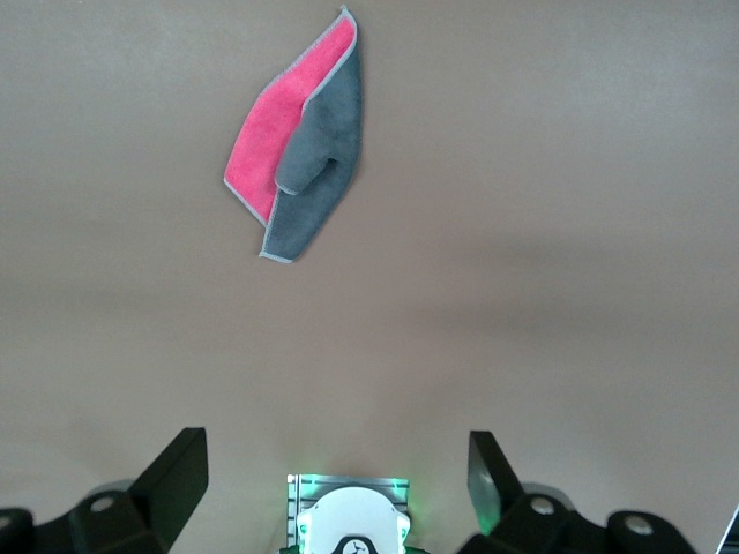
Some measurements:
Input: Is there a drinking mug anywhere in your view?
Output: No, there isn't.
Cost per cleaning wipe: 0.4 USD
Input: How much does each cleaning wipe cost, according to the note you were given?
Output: Each cleaning wipe costs 0.4 USD.
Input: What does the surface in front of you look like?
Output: It is a plain, smooth, greyish-beige surface with a slight sheen.
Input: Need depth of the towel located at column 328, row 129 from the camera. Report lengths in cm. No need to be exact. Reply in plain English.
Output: It's roughly 53 centimeters from the lens.
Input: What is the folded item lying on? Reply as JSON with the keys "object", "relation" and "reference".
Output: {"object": "pink and grey-blue cloth", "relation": "on", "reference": "greyish-beige surface"}
